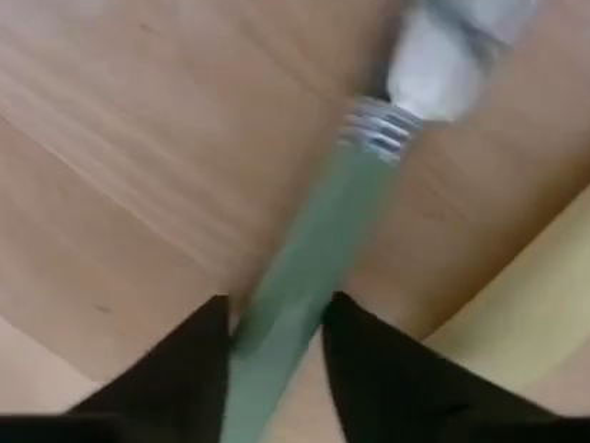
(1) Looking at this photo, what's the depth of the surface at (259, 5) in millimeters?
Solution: 69
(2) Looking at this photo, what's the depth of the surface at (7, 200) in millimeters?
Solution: 85
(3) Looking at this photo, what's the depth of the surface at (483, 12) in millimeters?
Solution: 67
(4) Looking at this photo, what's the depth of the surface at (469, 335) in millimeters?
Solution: 83
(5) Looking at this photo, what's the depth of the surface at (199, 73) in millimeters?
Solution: 74
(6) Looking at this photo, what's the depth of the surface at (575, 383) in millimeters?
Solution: 87
